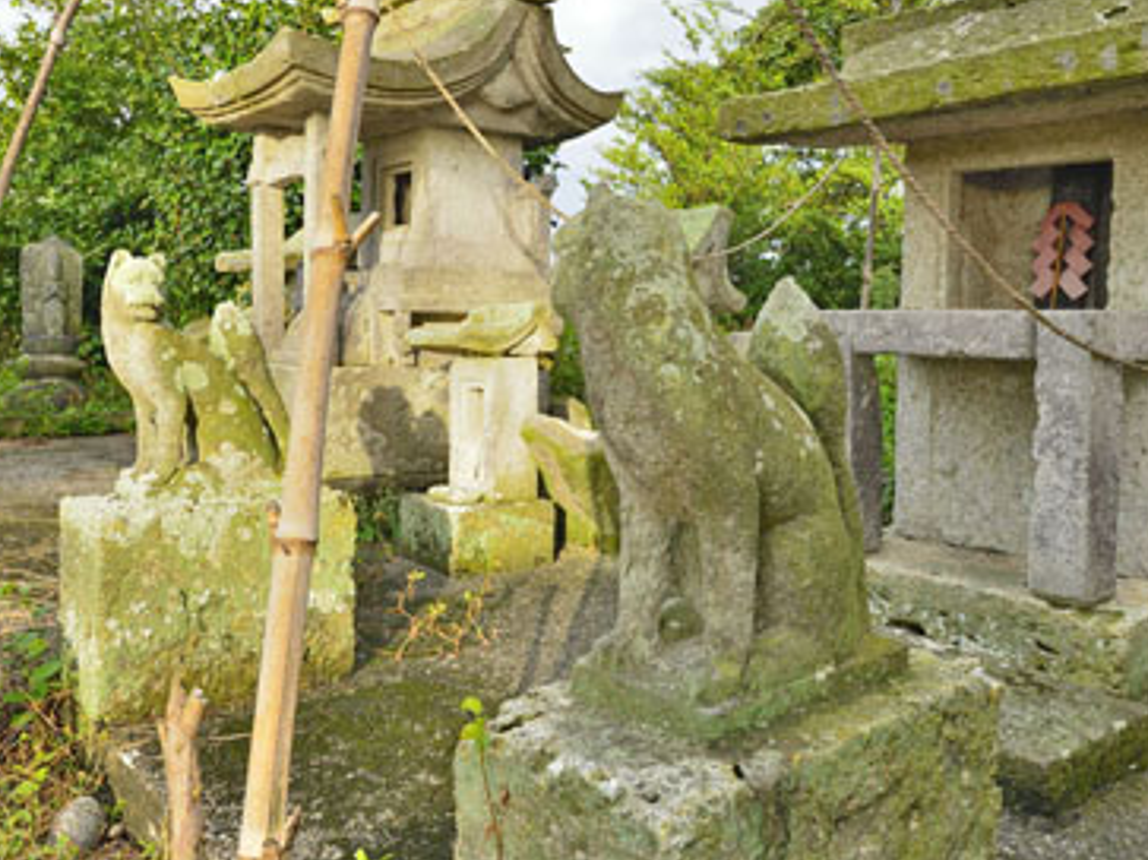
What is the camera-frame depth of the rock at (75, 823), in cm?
256.8
